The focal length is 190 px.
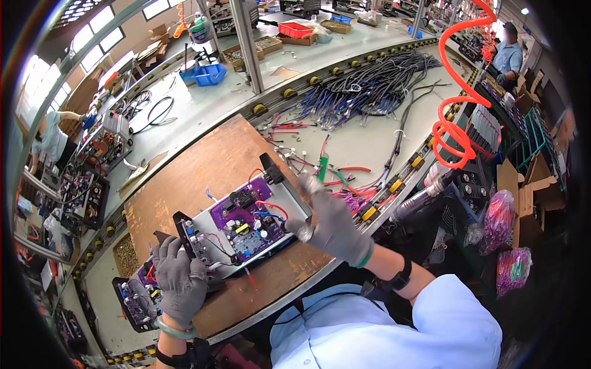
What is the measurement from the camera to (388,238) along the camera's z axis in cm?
48.5

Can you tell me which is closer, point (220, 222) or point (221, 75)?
point (220, 222)

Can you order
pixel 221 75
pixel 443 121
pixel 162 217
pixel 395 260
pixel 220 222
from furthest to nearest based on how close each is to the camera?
pixel 221 75
pixel 162 217
pixel 220 222
pixel 395 260
pixel 443 121

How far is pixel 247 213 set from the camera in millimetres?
353

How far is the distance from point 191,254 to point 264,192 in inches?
7.60

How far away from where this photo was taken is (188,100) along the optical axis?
0.734 meters

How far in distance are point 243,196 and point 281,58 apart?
80.0 cm

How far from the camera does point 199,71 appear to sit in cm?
74.6

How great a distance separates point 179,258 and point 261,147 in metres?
0.423

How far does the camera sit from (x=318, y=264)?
1.437 feet

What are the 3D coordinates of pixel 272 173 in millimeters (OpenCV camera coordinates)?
(-38, -12, 345)

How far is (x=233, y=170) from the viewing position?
0.568 metres

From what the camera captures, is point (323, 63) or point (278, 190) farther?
point (323, 63)

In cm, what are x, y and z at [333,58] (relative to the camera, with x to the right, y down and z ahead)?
(20.9, -62.6, 80.6)

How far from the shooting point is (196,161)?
58.9 cm

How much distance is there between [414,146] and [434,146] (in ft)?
1.574

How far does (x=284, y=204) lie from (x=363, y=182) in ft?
1.135

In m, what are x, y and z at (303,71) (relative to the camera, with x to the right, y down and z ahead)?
(0.048, -0.493, 0.755)

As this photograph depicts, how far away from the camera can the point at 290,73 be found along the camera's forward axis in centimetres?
74.7

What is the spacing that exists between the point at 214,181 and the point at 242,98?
36.6cm

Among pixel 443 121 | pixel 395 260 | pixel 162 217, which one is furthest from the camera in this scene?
pixel 162 217

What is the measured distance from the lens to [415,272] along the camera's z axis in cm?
25.8

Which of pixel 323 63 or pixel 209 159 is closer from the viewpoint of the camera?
pixel 209 159
